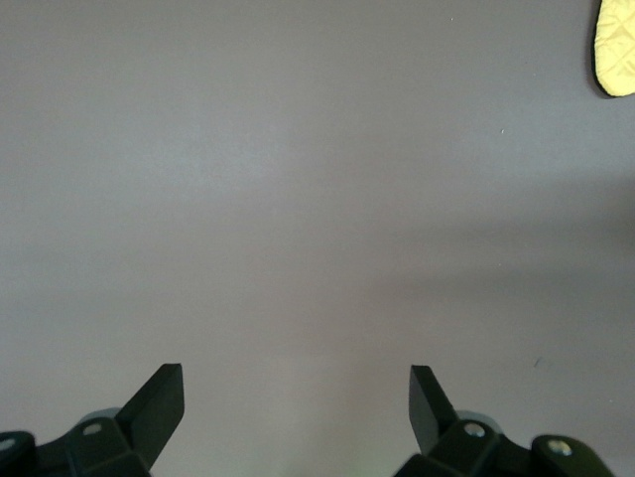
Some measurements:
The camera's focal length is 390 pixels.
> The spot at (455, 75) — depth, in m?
Looks like 0.569 m.
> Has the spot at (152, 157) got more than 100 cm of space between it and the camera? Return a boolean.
false
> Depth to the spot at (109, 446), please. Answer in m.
0.098 m.
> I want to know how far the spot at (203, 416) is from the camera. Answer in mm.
The spot at (203, 416) sits about 668 mm away.
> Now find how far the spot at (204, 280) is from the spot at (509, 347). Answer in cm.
~51.1 cm
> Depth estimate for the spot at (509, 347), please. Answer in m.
Roughly 0.625 m from the viewpoint.
